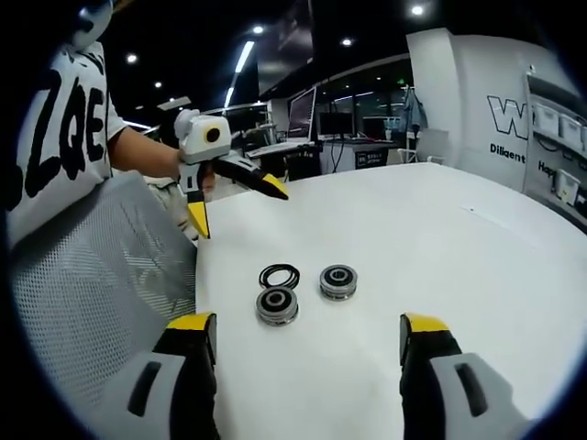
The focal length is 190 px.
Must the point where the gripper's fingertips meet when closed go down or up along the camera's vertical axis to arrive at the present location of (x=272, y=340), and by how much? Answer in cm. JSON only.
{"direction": "down", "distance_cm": 4.4}

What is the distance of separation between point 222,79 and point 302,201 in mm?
4065

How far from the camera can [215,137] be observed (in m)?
0.244

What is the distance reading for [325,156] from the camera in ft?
7.105

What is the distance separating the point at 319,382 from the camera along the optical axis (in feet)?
0.374

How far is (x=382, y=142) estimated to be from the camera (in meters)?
2.026

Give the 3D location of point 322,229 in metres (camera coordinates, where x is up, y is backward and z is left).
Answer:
(-0.007, -0.331, -0.037)

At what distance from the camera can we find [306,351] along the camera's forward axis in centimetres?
14.3

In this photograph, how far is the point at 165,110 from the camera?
3.182 m

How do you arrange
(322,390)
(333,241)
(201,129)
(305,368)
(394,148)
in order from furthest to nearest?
1. (394,148)
2. (333,241)
3. (201,129)
4. (305,368)
5. (322,390)

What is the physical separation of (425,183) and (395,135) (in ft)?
6.786

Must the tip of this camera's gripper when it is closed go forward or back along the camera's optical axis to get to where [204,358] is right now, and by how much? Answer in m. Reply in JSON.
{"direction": "back", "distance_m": 0.032}

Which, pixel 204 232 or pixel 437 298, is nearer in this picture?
pixel 437 298

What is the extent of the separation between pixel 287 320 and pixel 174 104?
16.257 feet

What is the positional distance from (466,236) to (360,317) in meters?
0.261

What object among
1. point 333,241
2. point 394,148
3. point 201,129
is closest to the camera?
point 201,129

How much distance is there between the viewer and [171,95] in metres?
2.752

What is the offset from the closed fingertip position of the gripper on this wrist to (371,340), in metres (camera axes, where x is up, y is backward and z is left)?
(-0.041, -0.017, -0.058)

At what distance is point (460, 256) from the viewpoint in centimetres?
21.5

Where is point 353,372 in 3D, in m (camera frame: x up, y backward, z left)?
(-0.117, -0.118, -0.042)

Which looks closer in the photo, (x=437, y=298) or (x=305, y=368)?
(x=305, y=368)

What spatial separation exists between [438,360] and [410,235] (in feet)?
0.836

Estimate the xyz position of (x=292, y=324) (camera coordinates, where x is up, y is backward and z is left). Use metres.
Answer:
(-0.096, -0.171, 0.008)

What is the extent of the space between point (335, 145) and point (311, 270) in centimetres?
210.6

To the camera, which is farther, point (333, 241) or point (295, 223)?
point (295, 223)

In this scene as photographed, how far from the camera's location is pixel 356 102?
333.5 centimetres

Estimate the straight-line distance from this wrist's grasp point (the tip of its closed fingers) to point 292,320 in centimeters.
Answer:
6.1
